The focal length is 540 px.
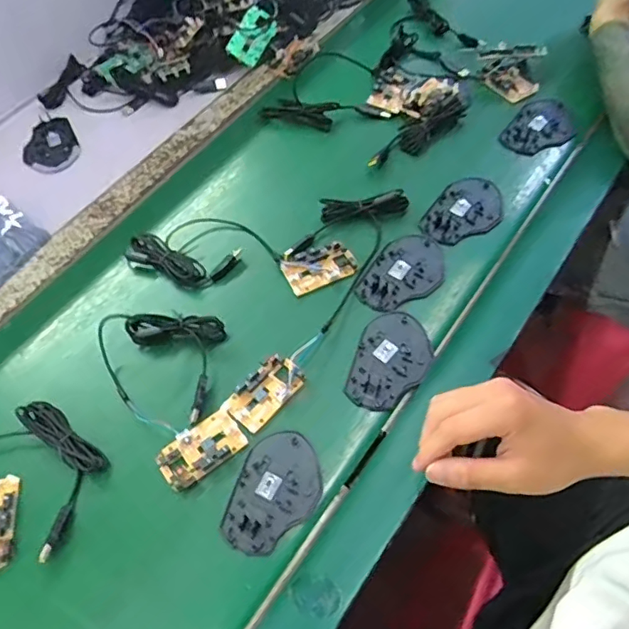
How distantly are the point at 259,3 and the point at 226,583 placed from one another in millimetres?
805

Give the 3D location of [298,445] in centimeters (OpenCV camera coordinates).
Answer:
(-1.5, 12.1, 49.9)

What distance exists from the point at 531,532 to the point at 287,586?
364mm

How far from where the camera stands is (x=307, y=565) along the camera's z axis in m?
0.44

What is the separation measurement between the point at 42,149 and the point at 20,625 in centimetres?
60.3

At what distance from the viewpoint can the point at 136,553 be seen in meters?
0.46

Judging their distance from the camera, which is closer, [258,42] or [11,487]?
[11,487]

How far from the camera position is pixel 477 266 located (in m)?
0.61

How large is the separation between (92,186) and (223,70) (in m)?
0.26

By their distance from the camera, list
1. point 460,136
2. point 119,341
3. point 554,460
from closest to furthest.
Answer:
point 554,460 < point 119,341 < point 460,136

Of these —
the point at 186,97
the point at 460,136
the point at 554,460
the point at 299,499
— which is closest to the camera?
the point at 554,460

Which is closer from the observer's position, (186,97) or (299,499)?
(299,499)

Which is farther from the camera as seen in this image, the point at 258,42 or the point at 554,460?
the point at 258,42

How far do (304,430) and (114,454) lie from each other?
0.18 m

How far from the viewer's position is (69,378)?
551mm

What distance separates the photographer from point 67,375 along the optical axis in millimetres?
553

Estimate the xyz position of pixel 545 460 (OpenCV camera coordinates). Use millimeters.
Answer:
(161, 102, 382)

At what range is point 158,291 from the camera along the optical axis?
2.007ft

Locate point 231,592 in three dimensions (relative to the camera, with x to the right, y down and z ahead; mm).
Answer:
(-69, 230, 439)

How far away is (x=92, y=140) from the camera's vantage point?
77.2 centimetres

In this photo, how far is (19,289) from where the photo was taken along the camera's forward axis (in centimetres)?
61.5

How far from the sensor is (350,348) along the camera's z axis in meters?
0.55

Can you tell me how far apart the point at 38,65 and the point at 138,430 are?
0.62 m
